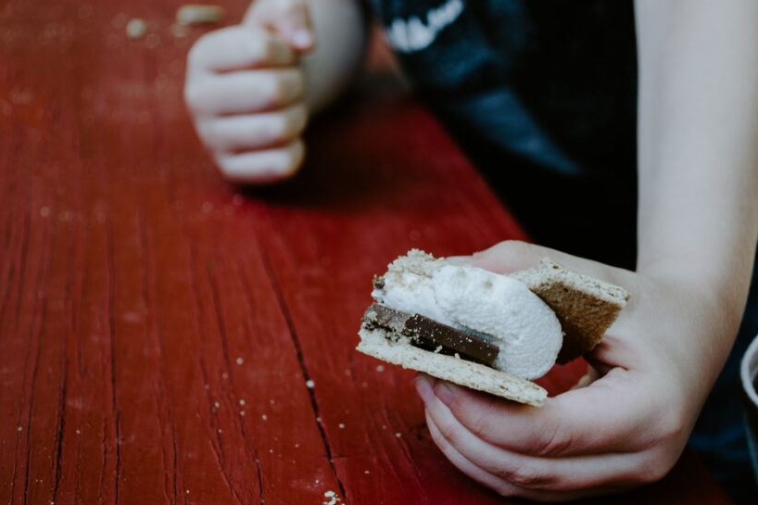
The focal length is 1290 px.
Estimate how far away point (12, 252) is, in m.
0.523
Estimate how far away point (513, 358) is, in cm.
37.9
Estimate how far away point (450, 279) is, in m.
0.378
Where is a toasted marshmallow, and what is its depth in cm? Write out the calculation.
Location: (483, 311)
Edge pixels: (388, 271), (561, 346)
Apparent span = √((561 - 388)² + (346 - 271)²) = 189 px
Actual span ≈ 5.5 cm
Distance = focal length × actual span / apparent span = 1290 × 5.5 / 189 = 37.5 cm
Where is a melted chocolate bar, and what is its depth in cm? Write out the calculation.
Location: (432, 334)
Edge pixels: (366, 310), (497, 357)
Apparent span = √((497 - 366)² + (357 - 310)²) = 139 px
Actual span ≈ 4.1 cm
Distance = focal length × actual span / apparent span = 1290 × 4.1 / 139 = 38.1 cm
